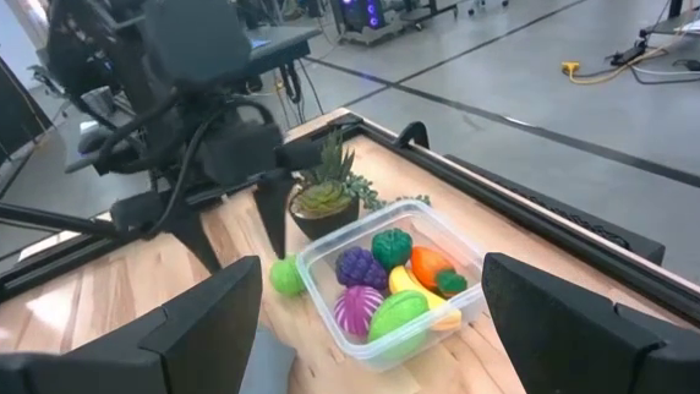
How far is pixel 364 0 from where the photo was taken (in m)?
4.542

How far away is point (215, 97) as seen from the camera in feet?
1.041

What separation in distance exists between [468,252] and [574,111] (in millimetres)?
2316

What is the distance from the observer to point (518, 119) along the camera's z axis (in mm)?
2444

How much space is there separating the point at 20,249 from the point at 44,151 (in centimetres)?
213.1

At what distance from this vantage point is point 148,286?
587 millimetres

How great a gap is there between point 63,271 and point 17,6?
4856 mm

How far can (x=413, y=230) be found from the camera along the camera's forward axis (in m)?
0.536

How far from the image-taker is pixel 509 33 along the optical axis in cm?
379.2

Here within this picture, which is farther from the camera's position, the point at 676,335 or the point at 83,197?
the point at 83,197

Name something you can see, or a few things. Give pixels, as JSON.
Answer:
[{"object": "clear tupperware", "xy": [463, 299]}]

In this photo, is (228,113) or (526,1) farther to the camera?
(526,1)

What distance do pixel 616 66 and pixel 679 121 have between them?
33.41 inches

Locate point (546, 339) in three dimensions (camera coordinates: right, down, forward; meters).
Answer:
(0.039, 0.028, 0.080)

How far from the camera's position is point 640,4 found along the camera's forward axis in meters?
3.532

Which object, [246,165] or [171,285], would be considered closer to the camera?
[246,165]

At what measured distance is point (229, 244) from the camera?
0.629 meters

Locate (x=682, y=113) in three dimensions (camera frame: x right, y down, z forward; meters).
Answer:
(1.691, -0.427, 2.077)
